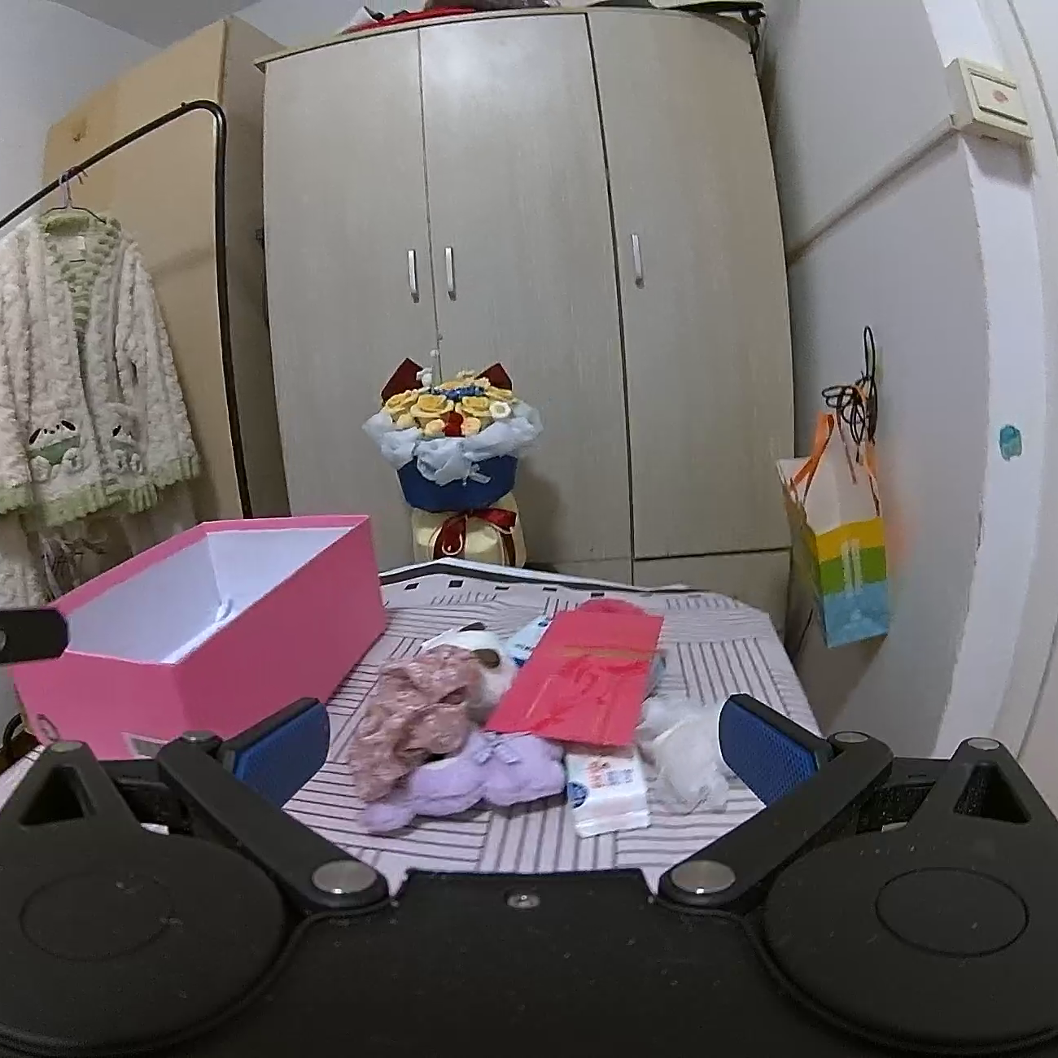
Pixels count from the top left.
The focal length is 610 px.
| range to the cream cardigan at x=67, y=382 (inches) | 35.5 |
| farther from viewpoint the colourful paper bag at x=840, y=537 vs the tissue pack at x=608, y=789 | colourful paper bag |
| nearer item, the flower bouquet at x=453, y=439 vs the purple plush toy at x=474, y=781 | purple plush toy |
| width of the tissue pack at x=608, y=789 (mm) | 44 |
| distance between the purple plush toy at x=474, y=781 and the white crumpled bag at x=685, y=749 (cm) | 12.1 |
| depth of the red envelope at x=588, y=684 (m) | 0.403 |
